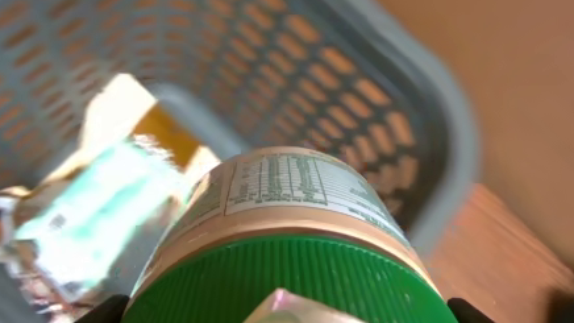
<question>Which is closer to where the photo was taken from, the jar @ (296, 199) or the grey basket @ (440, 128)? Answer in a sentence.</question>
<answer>Of the jar @ (296, 199) and the grey basket @ (440, 128), the one in front from the camera's view is the jar.</answer>
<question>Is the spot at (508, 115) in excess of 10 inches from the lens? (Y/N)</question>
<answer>Y.</answer>
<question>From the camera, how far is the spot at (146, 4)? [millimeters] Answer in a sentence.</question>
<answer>The range from the camera to the spot at (146, 4) is 372 millimeters.</answer>
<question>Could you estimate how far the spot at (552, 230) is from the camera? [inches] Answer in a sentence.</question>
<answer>The camera is separated from the spot at (552, 230) by 24.4 inches.</answer>
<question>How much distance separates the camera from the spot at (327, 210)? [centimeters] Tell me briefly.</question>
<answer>The depth of the spot at (327, 210) is 8.3 centimeters.</answer>
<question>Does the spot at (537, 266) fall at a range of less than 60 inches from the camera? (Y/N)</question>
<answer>Y.</answer>
